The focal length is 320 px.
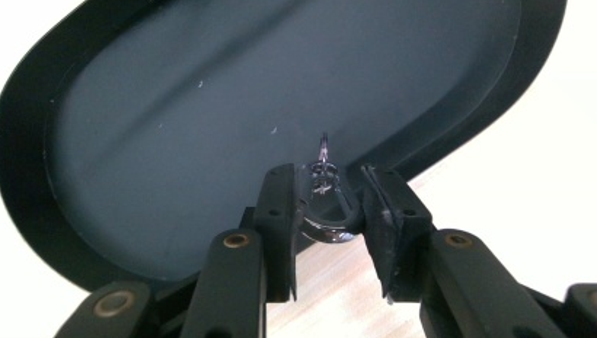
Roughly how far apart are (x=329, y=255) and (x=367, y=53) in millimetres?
120

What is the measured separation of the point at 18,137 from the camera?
165mm

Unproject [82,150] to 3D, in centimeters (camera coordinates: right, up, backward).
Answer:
(-12.5, 1.1, -18.2)

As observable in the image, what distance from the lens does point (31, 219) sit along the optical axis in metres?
0.17

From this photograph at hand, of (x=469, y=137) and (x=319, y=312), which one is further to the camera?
(x=319, y=312)

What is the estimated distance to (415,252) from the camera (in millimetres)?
78

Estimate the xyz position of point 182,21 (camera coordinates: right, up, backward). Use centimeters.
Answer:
(-6.3, 8.1, -17.2)

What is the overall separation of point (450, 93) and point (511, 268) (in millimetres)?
117

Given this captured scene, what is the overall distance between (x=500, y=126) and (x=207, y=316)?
0.631ft

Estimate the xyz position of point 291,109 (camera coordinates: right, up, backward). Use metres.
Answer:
(-0.004, 0.033, -0.179)

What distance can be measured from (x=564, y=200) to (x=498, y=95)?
81 millimetres

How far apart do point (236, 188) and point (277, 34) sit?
0.09 metres

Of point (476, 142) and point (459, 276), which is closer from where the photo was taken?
point (459, 276)

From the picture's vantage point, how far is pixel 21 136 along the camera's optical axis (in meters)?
0.17

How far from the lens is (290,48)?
0.17 meters

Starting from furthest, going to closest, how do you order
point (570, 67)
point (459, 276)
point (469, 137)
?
1. point (570, 67)
2. point (469, 137)
3. point (459, 276)

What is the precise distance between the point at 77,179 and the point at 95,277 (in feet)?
0.19

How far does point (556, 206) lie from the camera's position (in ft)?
0.62

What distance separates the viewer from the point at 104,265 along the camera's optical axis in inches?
7.27

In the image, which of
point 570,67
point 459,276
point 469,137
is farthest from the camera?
point 570,67

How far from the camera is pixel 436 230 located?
0.08 meters

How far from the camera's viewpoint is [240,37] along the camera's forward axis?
174 mm
